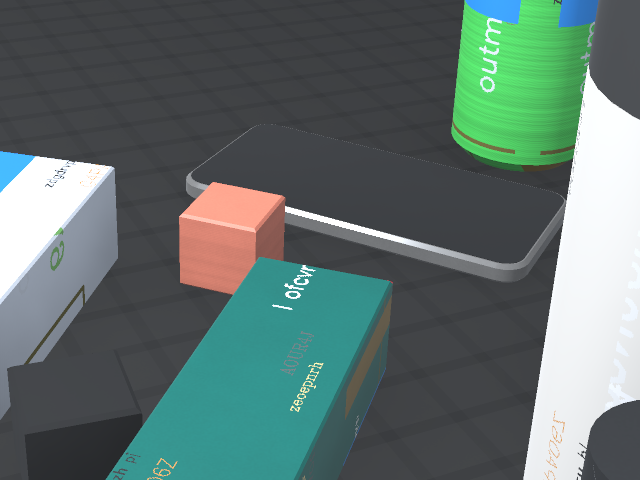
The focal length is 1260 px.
| distance between the phone at pixel x=392, y=201 and the cube at pixel x=229, y=236 | 90mm |
| how much farther the spot at x=351, y=114 is than the phone at pixel x=392, y=201 | 96mm |
| deeper of the cube at pixel x=229, y=236 and the spot at x=280, y=441 | the cube at pixel x=229, y=236 |
| closer one (the spot at x=160, y=267, the spot at x=269, y=134) | the spot at x=160, y=267 |
| the spot at x=47, y=324 or the spot at x=512, y=213 farther away | the spot at x=512, y=213 |
| camera range to the spot at x=542, y=217 | 501mm |
